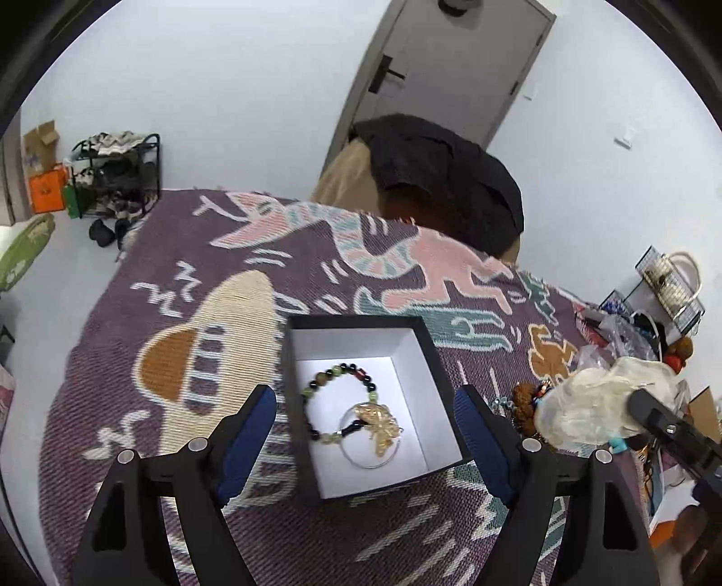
Which one is more distant from the lens: the black jacket at (442, 180) or point (256, 275)?
A: the black jacket at (442, 180)
B: point (256, 275)
A
Distance to point (372, 209) exceeds distance to the gold charm at (377, 428) by how much?
A: 6.9 inches
B: 13.2 inches
C: 3.6 inches
B
Tell me how far into the scene point (380, 130) sits, measured from the camera.
A: 84.9 inches
B: 19.3 inches
C: 40.5 inches
B
Estimate the extra distance from the camera to point (245, 396) compared with point (230, 448).
A: 7.5 inches
B: 4.5 inches
C: 2.7 inches
D: 1.6 inches
B
